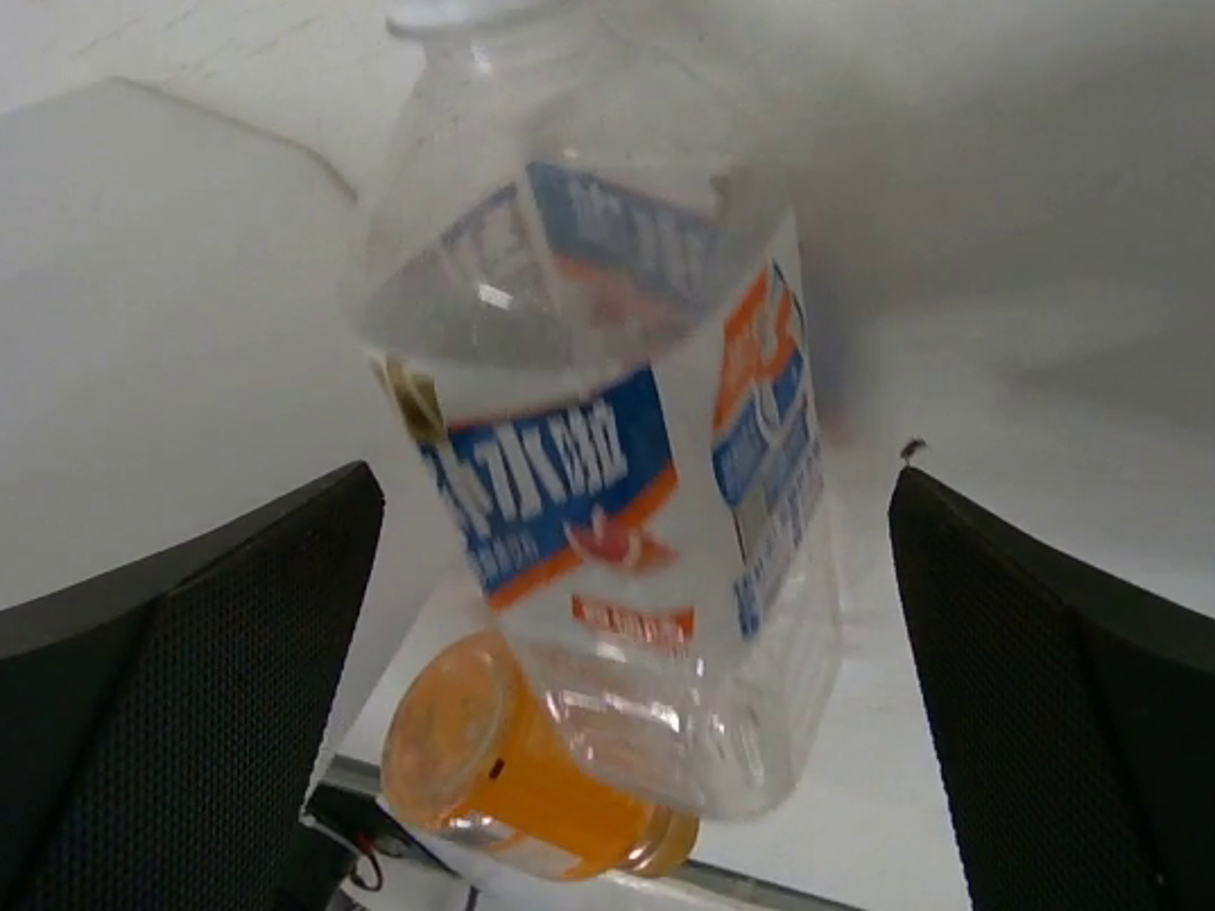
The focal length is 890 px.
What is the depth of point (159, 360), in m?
0.169
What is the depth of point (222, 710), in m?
0.098
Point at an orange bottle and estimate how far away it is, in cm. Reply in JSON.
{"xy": [480, 776], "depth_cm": 26.6}
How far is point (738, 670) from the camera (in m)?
0.166
